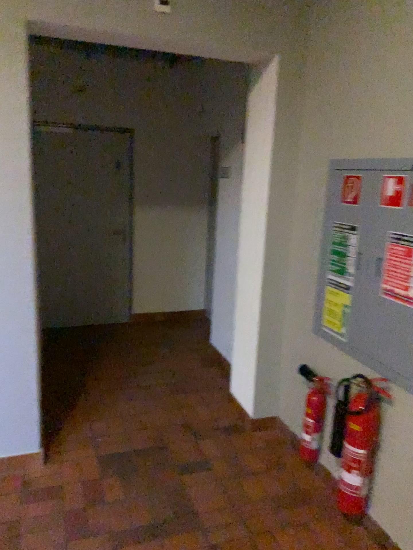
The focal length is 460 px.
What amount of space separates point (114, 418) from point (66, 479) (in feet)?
2.05

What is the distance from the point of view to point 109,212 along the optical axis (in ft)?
15.6

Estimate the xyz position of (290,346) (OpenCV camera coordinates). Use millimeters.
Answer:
(529, 481, 2857)

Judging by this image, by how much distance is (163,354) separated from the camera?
4.16m

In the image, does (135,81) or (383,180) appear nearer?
(383,180)

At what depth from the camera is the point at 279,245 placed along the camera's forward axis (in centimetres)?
279

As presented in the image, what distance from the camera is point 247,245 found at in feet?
9.63

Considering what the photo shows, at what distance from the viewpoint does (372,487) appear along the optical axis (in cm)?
215

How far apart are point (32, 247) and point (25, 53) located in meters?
0.92

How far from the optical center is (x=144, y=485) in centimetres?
243

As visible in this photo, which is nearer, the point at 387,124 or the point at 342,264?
the point at 387,124

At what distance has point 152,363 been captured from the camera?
397cm

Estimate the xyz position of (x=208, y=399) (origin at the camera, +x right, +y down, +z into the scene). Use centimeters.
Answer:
(2, 96, 337)

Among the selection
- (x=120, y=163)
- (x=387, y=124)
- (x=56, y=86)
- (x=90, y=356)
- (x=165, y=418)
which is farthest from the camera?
(x=120, y=163)

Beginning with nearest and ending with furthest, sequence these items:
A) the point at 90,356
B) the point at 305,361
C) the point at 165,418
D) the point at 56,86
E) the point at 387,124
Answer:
the point at 387,124
the point at 305,361
the point at 165,418
the point at 90,356
the point at 56,86

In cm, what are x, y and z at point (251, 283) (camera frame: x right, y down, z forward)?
(29, 9, 289)

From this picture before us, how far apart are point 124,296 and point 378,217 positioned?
339cm

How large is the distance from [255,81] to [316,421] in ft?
6.81

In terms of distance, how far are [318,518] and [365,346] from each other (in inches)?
34.9

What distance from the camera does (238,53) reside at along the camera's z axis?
2.54 meters

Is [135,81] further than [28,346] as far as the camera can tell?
Yes

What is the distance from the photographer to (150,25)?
2244mm

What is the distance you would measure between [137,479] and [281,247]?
155cm
